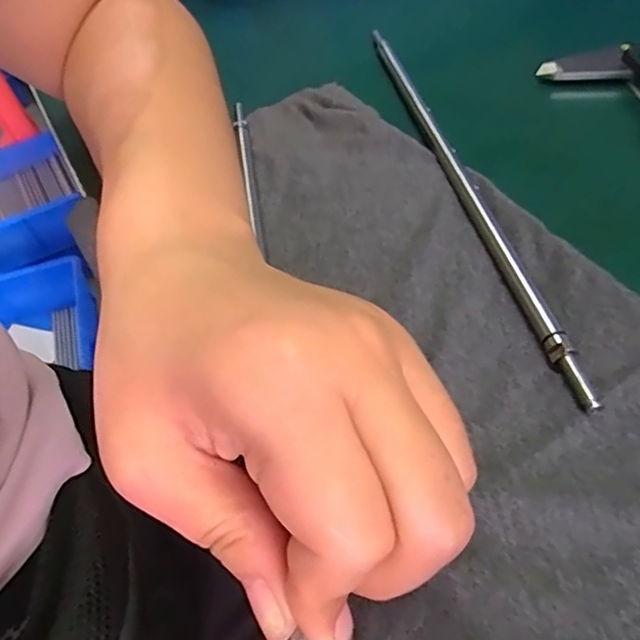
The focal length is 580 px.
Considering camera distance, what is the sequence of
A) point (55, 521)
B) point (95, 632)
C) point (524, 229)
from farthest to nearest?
point (55, 521), point (95, 632), point (524, 229)

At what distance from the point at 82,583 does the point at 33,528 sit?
0.133ft

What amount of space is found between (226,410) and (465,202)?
15.9cm

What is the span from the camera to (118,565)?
0.275 metres

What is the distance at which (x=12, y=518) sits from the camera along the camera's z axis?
0.893ft

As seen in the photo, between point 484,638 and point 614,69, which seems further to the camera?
point 614,69

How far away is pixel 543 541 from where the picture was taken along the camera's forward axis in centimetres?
14.7

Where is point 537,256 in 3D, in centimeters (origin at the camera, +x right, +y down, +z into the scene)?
(7.9, -2.3, 20.9)

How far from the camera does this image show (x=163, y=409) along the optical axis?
131 mm

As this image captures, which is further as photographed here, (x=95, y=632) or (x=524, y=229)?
(x=95, y=632)

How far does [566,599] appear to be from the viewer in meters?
0.137

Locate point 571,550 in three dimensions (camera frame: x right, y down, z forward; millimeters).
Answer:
(63, 58, 145)

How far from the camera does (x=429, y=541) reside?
11.5cm

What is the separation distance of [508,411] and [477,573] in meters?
0.050

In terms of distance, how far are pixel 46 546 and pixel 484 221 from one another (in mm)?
245

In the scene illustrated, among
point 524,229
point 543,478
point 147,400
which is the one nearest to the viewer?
point 147,400

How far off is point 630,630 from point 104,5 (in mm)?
288

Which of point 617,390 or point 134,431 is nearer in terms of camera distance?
point 134,431

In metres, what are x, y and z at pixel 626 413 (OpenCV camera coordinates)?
(0.089, 0.027, 0.168)

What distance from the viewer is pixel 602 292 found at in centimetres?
19.0

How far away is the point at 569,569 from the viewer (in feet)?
0.466

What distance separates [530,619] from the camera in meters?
0.135

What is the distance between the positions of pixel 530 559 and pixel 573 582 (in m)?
0.011
